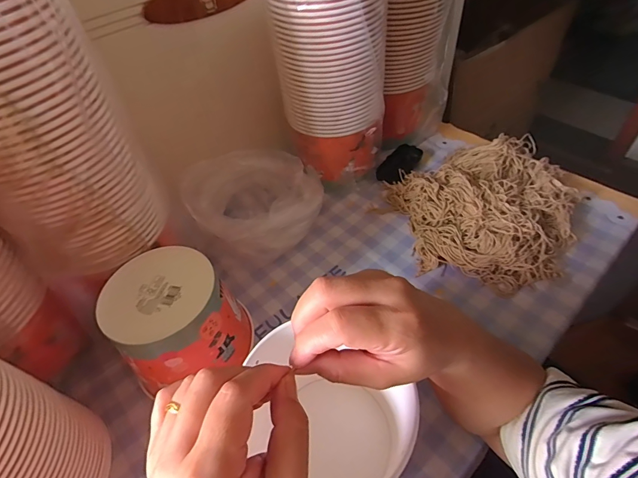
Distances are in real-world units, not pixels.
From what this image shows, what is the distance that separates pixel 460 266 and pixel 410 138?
1.119 ft

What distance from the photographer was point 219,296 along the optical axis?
1.389ft

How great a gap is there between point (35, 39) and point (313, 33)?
1.004 feet

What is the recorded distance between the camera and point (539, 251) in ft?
1.789

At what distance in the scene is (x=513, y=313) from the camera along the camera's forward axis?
0.513 m

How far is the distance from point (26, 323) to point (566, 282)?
27.42 inches

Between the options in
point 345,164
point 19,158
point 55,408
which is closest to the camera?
point 19,158

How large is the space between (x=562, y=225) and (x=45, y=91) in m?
0.666

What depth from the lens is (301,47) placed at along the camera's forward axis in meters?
0.492

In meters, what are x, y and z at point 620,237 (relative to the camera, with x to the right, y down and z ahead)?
(0.488, -0.003, 0.592)

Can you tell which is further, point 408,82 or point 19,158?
point 408,82

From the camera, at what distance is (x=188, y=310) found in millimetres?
397

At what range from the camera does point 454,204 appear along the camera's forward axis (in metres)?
0.579

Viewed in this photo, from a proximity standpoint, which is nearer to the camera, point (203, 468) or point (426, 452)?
point (203, 468)

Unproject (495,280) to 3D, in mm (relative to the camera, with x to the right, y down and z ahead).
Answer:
(260, 61, 540)

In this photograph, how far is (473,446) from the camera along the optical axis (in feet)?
1.318

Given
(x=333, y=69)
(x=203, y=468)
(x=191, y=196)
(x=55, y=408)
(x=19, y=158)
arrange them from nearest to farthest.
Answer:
(x=203, y=468) < (x=19, y=158) < (x=55, y=408) < (x=333, y=69) < (x=191, y=196)

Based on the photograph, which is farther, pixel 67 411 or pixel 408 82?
pixel 408 82

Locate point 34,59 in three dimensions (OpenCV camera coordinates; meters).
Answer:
(-0.227, -0.144, 0.292)

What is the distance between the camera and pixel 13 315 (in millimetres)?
389

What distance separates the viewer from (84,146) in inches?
13.73

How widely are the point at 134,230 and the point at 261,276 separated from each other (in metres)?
0.203

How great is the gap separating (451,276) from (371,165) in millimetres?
239
